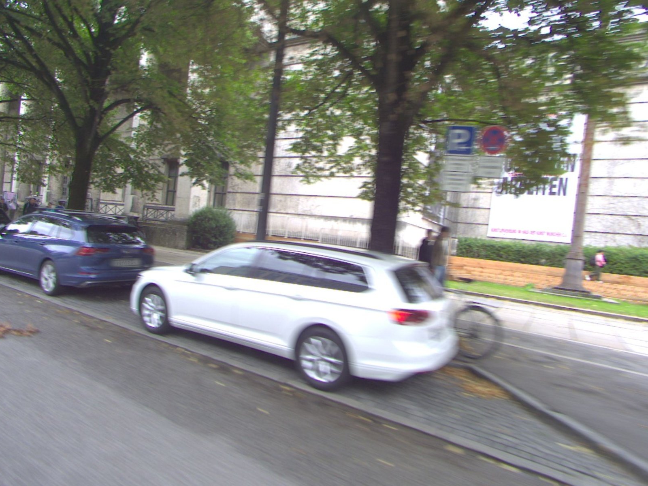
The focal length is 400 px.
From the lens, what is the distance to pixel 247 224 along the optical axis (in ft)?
82.9

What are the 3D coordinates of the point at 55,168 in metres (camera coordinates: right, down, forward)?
(-15.86, -4.24, 23.57)

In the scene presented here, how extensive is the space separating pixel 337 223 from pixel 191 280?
17018 mm

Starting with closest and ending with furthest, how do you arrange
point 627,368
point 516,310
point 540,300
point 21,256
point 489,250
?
point 627,368
point 21,256
point 516,310
point 540,300
point 489,250

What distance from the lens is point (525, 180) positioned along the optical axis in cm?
834

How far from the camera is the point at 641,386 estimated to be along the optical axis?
510 centimetres

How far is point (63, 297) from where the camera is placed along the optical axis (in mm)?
7322

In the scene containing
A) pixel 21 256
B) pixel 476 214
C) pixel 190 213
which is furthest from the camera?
pixel 476 214

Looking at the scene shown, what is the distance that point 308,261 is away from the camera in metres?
4.35

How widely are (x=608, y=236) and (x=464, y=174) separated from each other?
79.4ft

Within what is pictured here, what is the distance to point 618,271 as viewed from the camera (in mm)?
19669

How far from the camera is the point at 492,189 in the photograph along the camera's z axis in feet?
28.0

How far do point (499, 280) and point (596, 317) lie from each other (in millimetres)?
8466

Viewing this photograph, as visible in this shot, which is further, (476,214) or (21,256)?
(476,214)

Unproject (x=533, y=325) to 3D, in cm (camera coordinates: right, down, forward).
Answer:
(463, 176, 884)

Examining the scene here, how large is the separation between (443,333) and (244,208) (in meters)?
22.5

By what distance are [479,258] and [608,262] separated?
6071 millimetres

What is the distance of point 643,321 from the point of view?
1107cm

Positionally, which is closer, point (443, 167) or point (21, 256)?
point (443, 167)

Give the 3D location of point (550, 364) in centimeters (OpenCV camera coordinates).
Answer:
(323, 167, 569)

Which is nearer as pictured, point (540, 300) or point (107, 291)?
point (107, 291)

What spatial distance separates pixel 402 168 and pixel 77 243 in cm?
581

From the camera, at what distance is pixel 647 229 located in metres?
23.7
